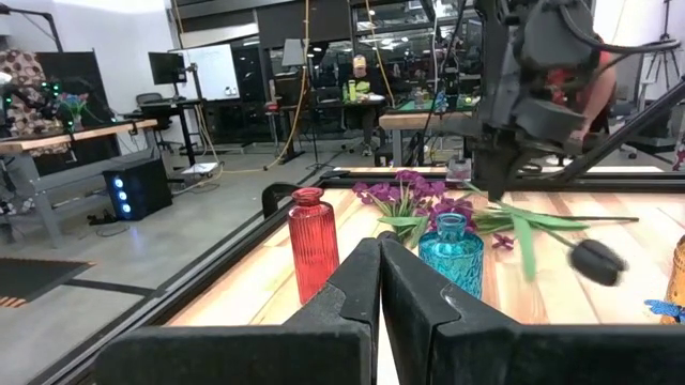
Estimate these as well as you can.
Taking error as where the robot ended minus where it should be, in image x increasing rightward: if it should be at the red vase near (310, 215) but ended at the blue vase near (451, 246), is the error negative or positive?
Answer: Positive
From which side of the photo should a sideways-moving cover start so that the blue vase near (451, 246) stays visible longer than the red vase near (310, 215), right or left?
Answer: Left
